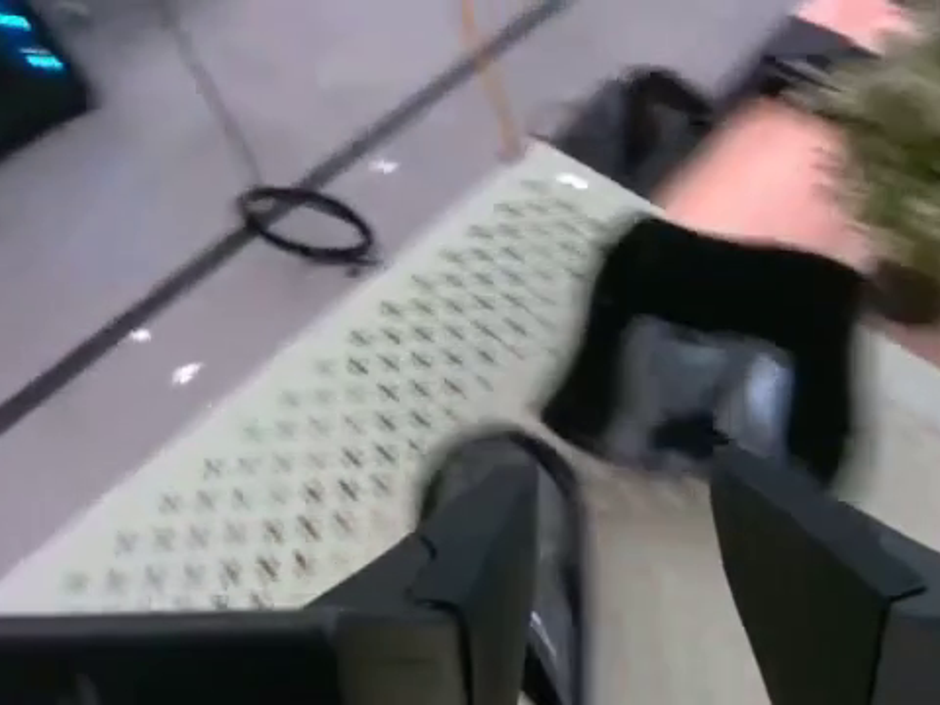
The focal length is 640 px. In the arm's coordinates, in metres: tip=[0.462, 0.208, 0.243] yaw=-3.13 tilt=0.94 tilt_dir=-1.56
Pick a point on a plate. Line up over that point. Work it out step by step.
Plate: at (670, 376)
Spot straight below the gripper: (598, 598)
Offset right in the image ≈ 0.026 m
Offset up in the image ≈ 0.068 m
Image right, in the arm's axes = (cos(yaw), sin(yaw)) = (cos(-3.13), sin(-3.13)) = (-1.000, -0.012)
Image up, in the arm's axes = (-sin(yaw), cos(yaw)) = (0.012, -1.000)
Move = offset right × image right + offset up × image up = 0.026 × (-1.000, -0.012) + 0.068 × (0.012, -1.000) = (-0.025, -0.068) m
New position = tip + move = (0.462, 0.208) + (-0.025, -0.068) = (0.437, 0.140) m
Length of the move = √((-0.025)² + (-0.068)²) = 0.072 m
Lined up to begin with (within 0.02 m)? 0.072 ≥ 0.02, so no
